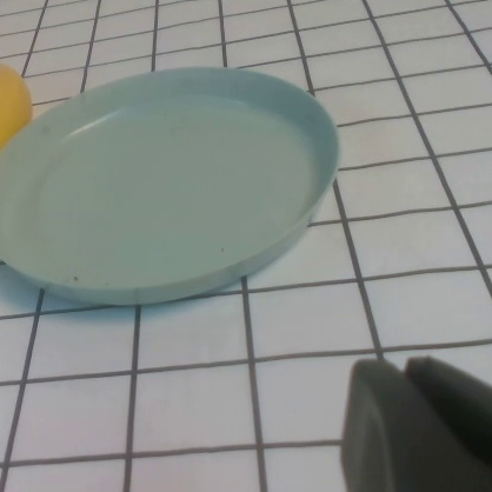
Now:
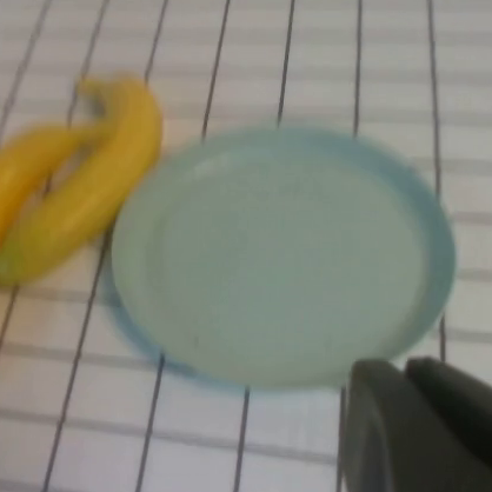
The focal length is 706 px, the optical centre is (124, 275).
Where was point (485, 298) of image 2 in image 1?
[382, 179]
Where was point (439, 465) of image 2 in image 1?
on the gripper
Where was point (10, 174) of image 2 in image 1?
out of view
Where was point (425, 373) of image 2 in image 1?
on the gripper
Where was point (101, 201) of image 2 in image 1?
out of view
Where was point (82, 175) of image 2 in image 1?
out of view
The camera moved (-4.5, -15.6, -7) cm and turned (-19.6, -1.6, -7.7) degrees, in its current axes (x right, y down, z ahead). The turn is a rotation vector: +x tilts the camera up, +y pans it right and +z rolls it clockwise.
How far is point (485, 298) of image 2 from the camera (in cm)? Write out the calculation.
Match in image 1: (382, 179)
Lens distortion: small
Without the rotation = (382, 179) rotated by (19.6, 1.6, 7.7) degrees = (463, -48)
Shift in y = -48 - 298 = -346 px
Pixels from centre = -48 - 275 = -323 px
Depth = (focal length × move down - pixels from centre × move ahead) / shift = (706 × (-15.6) - (-323) × (-7)) / (-346) = (-11013.6 - 2261) / (-346) = -13274.6 / (-346) = 38.4 cm
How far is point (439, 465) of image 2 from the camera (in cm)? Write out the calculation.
Match in image 1: it moves with the camera, so can't triangulate
Depth by eye ≈ 7.7 cm
